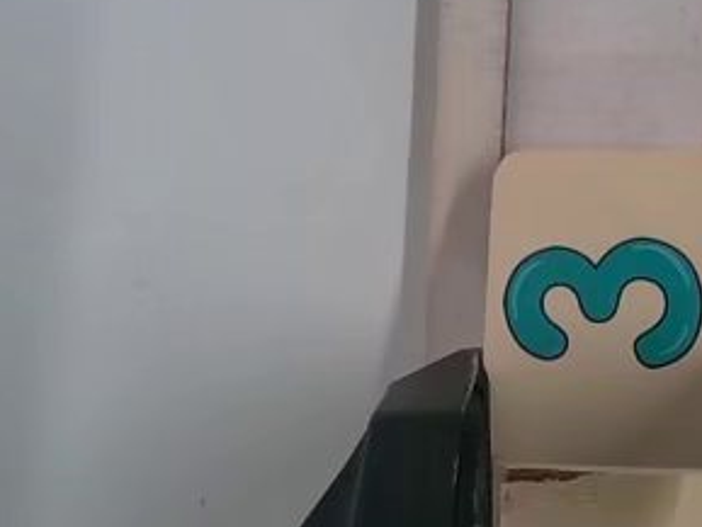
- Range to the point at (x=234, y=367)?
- around 12.2 centimetres
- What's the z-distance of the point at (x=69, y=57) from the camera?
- around 12.4 centimetres
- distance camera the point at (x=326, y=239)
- around 11.9 centimetres
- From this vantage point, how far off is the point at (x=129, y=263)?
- around 12.4 centimetres
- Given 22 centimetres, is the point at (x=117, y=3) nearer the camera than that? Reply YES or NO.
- YES
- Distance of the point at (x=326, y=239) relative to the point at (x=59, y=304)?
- around 3.4 centimetres
